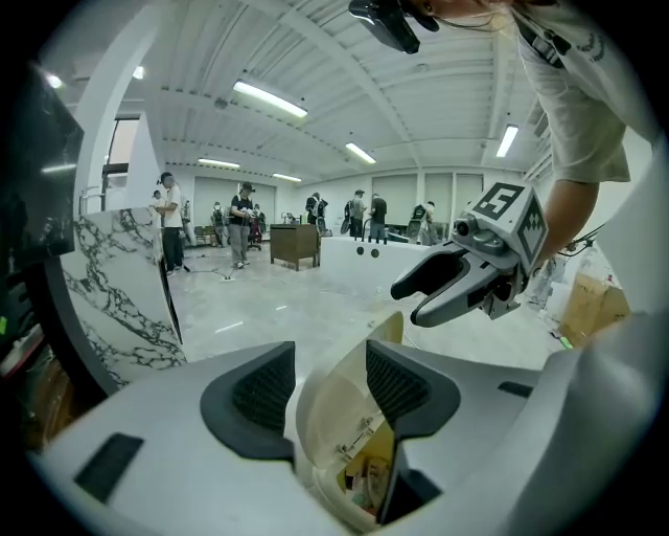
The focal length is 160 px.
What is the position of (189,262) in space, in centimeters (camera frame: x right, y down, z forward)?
(-295.2, -6.4, 263.9)

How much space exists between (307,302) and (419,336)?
3.424 ft

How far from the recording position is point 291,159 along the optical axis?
4.361 m

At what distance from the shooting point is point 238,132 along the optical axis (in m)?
2.659

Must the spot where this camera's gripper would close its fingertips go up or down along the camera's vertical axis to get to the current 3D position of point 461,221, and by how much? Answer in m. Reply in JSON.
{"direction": "up", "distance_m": 0.108}

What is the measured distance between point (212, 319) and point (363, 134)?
427.0 centimetres

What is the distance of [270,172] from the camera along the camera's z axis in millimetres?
4825

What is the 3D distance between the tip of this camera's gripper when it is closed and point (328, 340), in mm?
1003

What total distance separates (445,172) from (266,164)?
561.2 cm

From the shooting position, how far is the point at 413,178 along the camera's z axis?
439.7 cm

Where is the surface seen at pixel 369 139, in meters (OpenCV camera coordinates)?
(0.886, -3.020, 3.193)

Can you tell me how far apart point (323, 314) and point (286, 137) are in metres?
4.003

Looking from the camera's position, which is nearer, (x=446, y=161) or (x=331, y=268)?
(x=331, y=268)

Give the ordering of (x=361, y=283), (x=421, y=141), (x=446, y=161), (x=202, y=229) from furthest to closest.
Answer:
(x=202, y=229), (x=446, y=161), (x=421, y=141), (x=361, y=283)

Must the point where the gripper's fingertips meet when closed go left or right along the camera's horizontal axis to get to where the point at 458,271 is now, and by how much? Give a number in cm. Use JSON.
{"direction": "right", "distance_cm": 15.9}

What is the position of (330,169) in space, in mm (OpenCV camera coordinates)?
(-63, -3389, 5103)

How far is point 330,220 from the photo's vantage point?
5640 millimetres

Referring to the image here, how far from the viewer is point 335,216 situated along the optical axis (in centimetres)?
556.0

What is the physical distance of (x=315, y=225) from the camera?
272.1 centimetres

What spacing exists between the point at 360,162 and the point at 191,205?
5636 millimetres

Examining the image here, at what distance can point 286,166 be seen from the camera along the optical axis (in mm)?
4844

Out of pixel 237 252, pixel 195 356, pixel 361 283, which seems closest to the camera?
pixel 195 356

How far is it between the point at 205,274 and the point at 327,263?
6.224 feet

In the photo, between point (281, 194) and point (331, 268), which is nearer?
point (331, 268)

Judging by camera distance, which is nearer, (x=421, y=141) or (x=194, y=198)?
(x=421, y=141)

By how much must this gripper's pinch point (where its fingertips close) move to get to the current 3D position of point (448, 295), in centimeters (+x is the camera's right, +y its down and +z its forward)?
(10.1, -2.5, 1.8)

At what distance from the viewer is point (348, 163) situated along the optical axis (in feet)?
14.362
